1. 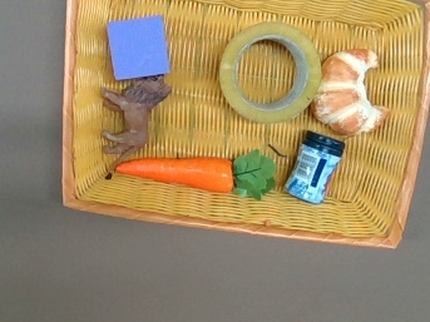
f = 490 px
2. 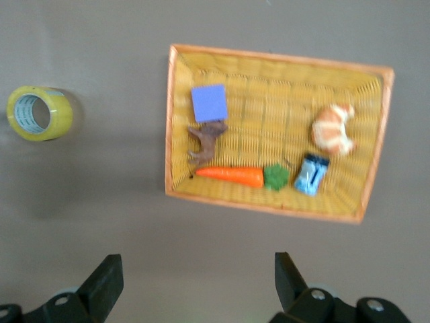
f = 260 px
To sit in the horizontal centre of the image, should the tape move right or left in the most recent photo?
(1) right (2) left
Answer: 1
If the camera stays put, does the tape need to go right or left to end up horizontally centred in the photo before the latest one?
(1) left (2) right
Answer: 1
